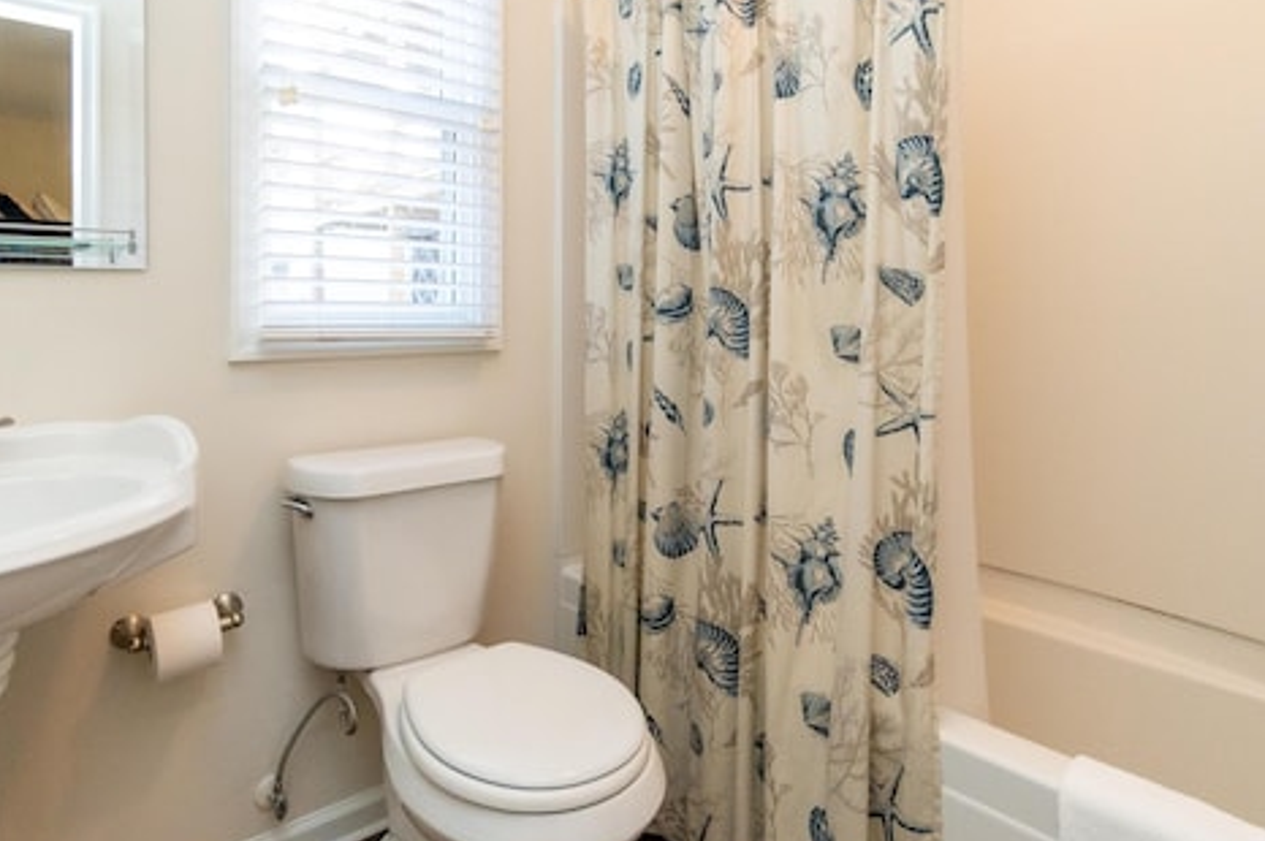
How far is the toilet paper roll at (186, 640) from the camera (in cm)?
118.0
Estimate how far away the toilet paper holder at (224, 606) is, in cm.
119.4
